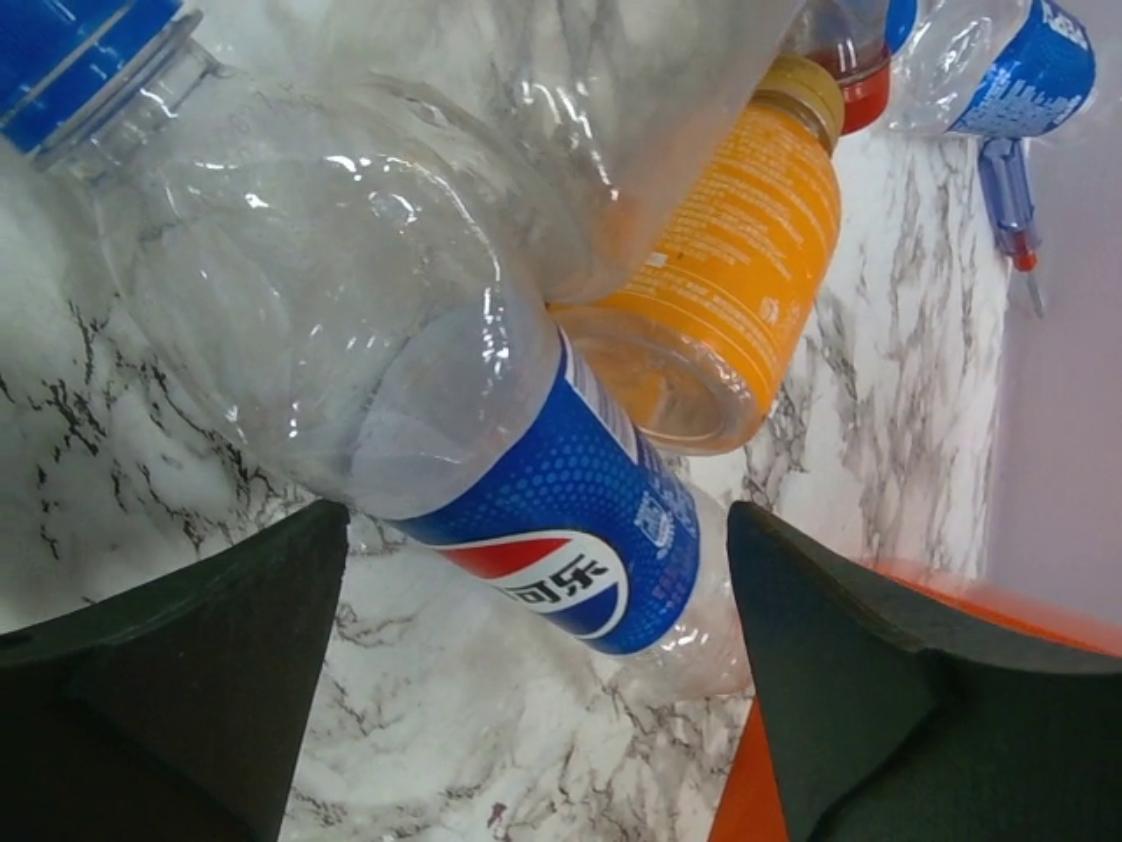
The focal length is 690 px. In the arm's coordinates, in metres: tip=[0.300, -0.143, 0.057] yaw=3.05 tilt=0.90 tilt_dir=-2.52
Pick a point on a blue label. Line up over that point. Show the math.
Blue label: at (579, 525)
Going straight down, the gripper lands at: (535, 516)
Error right in the picture: about 0.000 m
Error up in the picture: about 0.004 m
Picture right, in the arm's axes = (cos(yaw), sin(yaw)) = (cos(3.05), sin(3.05)) = (-0.996, 0.091)
Picture up, in the arm's axes = (-sin(yaw), cos(yaw)) = (-0.091, -0.996)
Move = error right * picture right + error up * picture up = 0.000 * (-0.996, 0.091) + 0.004 * (-0.091, -0.996) = (0.000, -0.004) m
Goal = tip + move = (0.300, -0.143) + (0.000, -0.004) = (0.300, -0.147) m
Distance to move = sqrt(0.000^2 + (-0.004)^2) = 0.004 m
Lined up already (within 0.02 m)? 0.004 < 0.02, so yes
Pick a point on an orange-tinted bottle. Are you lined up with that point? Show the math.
Orange-tinted bottle: at (695, 342)
Going straight down, the gripper lands at: (535, 516)
Error right in the picture: about 0.043 m
Error up in the picture: about 0.033 m
Picture right, in the arm's axes = (cos(yaw), sin(yaw)) = (cos(3.05), sin(3.05)) = (-0.996, 0.091)
Picture up, in the arm's axes = (-sin(yaw), cos(yaw)) = (-0.091, -0.996)
Move = error right * picture right + error up * picture up = 0.043 * (-0.996, 0.091) + 0.033 * (-0.091, -0.996) = (-0.046, -0.029) m
Goal = tip + move = (0.300, -0.143) + (-0.046, -0.029) = (0.254, -0.172) m
Distance to move = sqrt((-0.046)^2 + (-0.029)^2) = 0.054 m
Lined up (within 0.02 m)? 0.054 >= 0.02, so no
